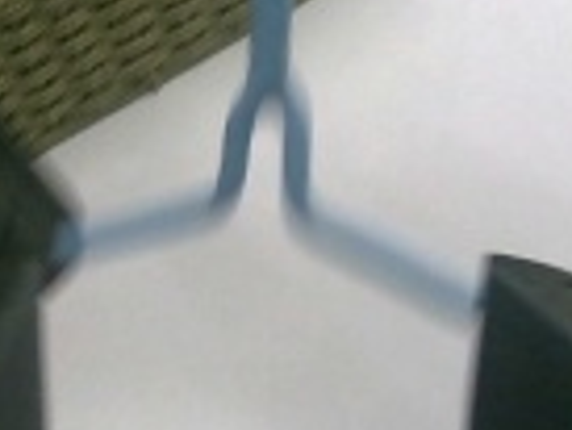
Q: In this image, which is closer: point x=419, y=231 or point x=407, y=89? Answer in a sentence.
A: Point x=419, y=231 is nearer the lens.
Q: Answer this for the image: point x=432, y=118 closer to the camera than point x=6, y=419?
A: no
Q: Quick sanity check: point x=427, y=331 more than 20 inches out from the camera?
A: no
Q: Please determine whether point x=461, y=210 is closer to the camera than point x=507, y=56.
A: yes
